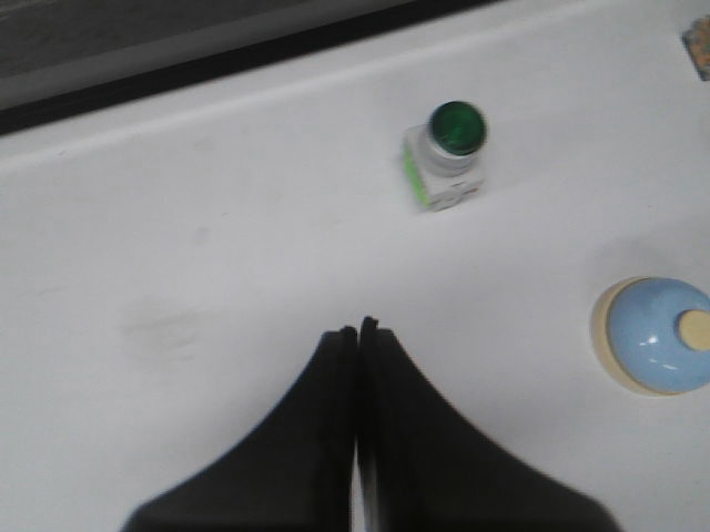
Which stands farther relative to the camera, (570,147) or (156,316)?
(570,147)

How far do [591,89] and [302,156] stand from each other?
17.9 cm

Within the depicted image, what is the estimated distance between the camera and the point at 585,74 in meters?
0.333

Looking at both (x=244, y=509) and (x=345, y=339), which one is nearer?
(x=244, y=509)

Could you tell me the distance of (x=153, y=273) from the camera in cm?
29.4

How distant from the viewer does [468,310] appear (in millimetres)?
302

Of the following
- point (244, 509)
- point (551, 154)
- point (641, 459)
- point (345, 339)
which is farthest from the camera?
point (551, 154)

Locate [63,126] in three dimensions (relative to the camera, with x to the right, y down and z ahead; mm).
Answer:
(-165, -65, 309)

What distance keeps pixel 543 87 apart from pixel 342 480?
12.01 inches

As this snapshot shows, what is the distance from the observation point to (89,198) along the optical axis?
30.1cm

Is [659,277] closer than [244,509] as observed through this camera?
No

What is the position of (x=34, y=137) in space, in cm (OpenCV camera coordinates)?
(-17.9, -5.8, 30.6)

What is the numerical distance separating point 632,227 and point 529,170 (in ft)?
0.217

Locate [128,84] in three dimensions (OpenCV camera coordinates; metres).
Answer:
(-0.130, -0.089, 0.313)

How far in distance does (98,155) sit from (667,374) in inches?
12.48

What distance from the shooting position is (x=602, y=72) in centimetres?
33.4

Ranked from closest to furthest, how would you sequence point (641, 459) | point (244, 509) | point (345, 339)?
1. point (244, 509)
2. point (345, 339)
3. point (641, 459)

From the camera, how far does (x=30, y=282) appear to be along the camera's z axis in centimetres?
28.8

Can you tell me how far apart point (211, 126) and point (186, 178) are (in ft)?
0.112

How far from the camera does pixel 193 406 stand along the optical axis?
28.0 cm

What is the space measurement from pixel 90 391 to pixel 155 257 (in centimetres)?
7.4

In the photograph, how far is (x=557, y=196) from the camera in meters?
0.315

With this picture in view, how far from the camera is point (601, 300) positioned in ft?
0.984
